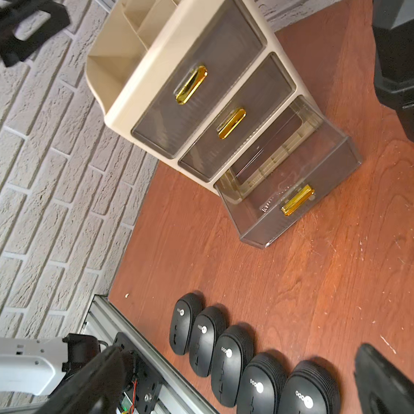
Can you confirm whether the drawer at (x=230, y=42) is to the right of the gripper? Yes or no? no
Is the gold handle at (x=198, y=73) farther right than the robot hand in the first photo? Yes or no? no
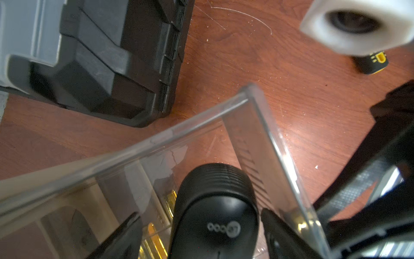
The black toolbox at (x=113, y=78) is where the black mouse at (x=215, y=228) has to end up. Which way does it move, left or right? left
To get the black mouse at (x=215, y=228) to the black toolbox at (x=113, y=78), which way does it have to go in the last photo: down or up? up
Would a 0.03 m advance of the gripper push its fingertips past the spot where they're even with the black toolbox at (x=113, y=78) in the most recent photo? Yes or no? no
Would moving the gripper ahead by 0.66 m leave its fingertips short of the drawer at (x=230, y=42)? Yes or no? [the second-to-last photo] no
